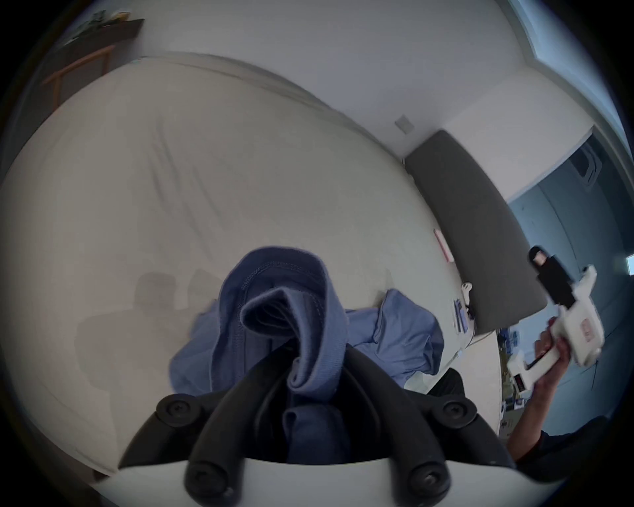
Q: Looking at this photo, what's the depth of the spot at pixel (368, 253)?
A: Around 16.8 inches.
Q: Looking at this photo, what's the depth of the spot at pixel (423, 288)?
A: Around 21.1 inches.
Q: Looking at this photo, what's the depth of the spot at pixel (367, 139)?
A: Around 40.9 inches.
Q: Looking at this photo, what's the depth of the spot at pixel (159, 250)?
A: Around 7.0 inches.
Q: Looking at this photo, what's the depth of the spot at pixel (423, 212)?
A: Around 39.0 inches.
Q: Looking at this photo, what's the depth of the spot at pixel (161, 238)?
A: Around 7.2 inches.
